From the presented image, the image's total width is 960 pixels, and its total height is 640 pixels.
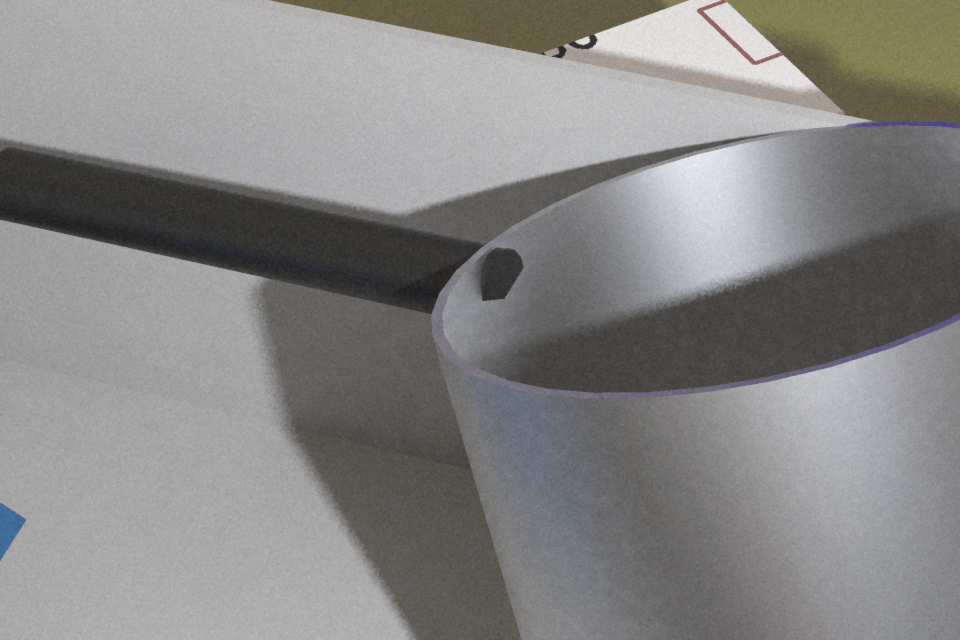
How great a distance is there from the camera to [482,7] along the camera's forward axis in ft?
4.059

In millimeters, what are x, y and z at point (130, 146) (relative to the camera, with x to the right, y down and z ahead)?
(-107, -53, 1006)

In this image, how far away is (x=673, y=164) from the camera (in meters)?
0.914

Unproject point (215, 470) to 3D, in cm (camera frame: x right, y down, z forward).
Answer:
(-8.4, 4.8, 104.9)

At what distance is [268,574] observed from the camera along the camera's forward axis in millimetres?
1015

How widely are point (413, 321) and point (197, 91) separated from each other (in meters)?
0.099

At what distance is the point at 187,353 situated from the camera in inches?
41.64

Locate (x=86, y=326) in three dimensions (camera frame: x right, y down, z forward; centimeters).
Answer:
(-12.7, 0.2, 106.6)

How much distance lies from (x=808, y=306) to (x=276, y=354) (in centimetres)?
19.5

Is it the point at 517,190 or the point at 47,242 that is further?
the point at 47,242

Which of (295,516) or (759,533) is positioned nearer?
(759,533)

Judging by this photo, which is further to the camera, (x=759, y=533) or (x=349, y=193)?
(x=349, y=193)

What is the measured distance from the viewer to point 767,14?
123.1 cm

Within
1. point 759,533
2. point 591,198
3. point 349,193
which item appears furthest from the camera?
point 349,193

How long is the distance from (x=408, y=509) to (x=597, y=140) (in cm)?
15.5

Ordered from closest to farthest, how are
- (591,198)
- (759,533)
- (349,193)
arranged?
(759,533)
(591,198)
(349,193)

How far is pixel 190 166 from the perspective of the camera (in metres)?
1.003

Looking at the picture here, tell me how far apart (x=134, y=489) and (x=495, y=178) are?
0.168 meters

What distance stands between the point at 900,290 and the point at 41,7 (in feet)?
0.884

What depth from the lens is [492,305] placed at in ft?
2.902

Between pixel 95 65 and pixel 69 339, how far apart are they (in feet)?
0.390

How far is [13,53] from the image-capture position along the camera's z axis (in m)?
0.998

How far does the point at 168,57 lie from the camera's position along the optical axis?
0.977m
